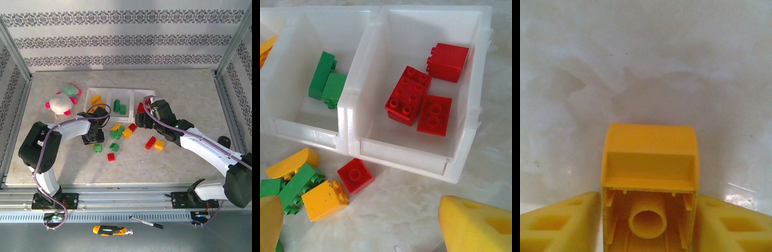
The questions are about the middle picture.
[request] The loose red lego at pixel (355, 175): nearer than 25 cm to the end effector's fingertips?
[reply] yes
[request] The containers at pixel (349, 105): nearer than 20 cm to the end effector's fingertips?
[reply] yes
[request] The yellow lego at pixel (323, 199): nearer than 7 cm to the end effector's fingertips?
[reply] no
